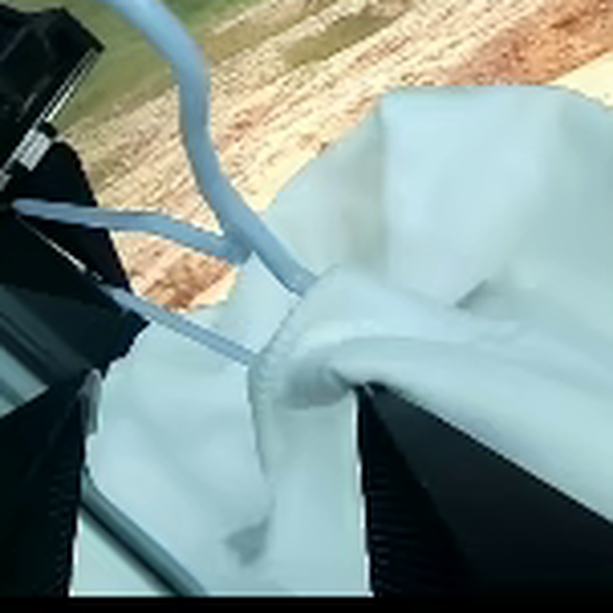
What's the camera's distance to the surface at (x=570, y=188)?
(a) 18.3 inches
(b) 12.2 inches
(a)
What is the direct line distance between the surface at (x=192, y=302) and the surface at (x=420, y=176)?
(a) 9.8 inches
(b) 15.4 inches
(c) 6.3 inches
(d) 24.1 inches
(c)
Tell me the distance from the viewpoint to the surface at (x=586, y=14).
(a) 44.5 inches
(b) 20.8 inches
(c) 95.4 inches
(b)
